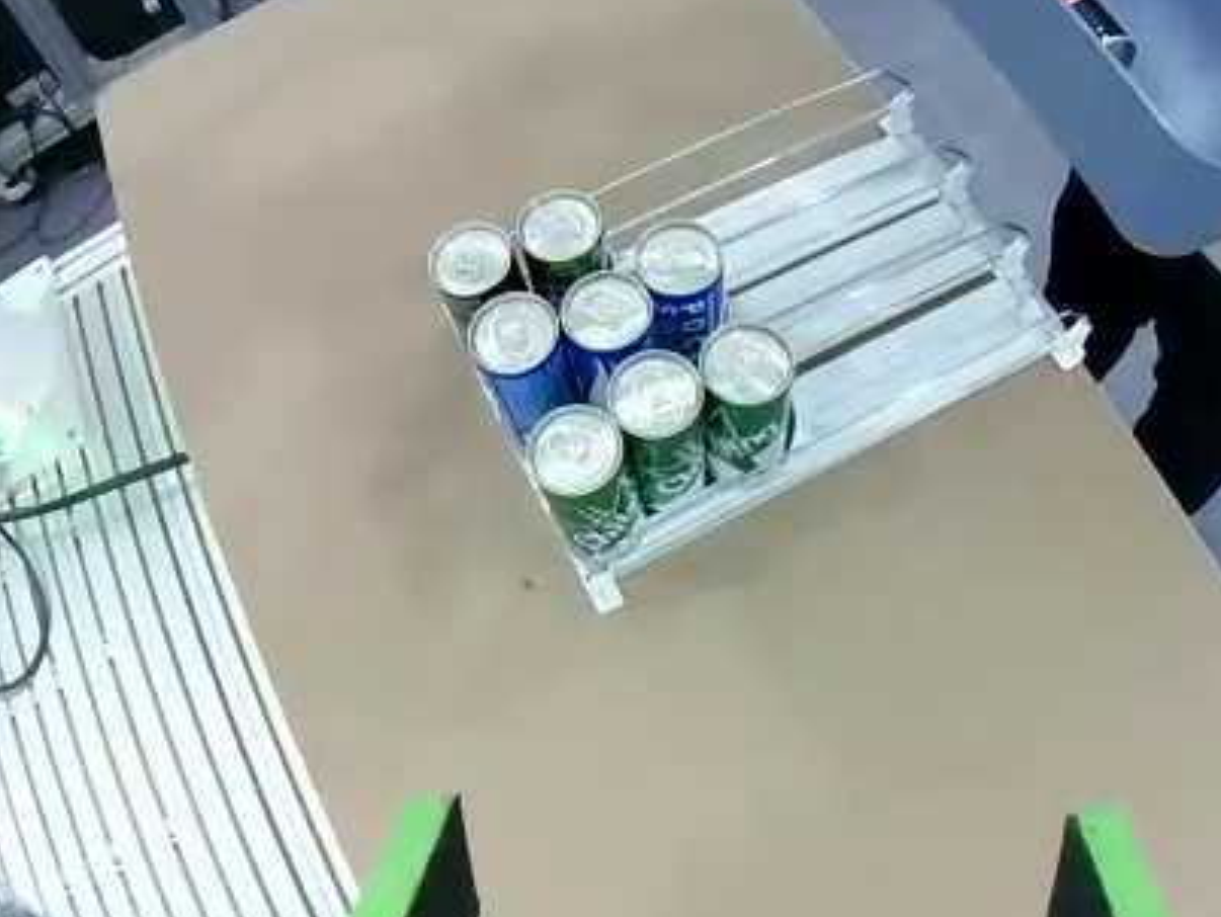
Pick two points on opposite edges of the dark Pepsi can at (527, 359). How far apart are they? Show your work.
Real size ≈ 4.4 cm
Endpoints: (487, 380), (557, 344)
Size in the image = √((557 − 487)² + (380 − 344)²) = 79 px
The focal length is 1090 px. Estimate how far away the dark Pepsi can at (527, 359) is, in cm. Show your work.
Distance from the camera = focal length × real size / size in the image = 1090 × 4.4 / 79 = 60.7 cm
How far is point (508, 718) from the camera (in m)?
0.669
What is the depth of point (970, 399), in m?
0.735
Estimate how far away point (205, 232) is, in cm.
78.6
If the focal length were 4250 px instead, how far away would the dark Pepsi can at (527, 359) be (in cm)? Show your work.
Distance from the camera = focal length × real size / size in the image = 4250 × 4.4 / 79 = 236.7 cm
